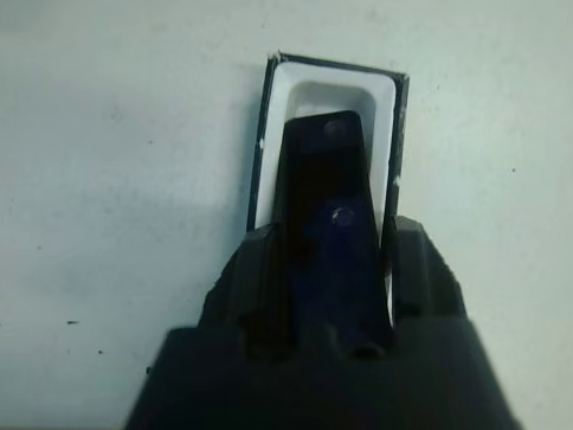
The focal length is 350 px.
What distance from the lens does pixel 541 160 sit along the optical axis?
0.482ft

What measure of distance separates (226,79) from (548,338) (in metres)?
0.17

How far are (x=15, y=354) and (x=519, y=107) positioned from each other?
22.4 centimetres

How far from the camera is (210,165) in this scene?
14.3 cm

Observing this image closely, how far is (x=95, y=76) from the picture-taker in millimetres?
146

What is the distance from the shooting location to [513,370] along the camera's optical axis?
0.452ft

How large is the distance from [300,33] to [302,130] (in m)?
0.05

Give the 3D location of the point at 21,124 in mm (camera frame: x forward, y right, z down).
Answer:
(144, -97, -33)

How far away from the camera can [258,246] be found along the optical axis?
100mm

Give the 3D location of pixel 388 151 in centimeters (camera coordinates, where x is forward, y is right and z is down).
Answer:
(11.6, 3.4, -2.1)

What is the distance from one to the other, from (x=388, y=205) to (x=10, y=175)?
0.452 ft

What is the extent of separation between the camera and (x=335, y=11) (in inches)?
5.92

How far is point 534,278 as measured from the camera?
5.58 inches

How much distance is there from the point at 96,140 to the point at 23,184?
0.03 meters

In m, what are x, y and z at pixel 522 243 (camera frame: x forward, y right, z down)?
(0.143, 0.104, 0.012)

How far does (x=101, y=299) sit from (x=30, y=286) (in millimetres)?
25

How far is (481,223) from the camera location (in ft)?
0.47

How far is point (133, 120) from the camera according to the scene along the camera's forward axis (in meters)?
0.14
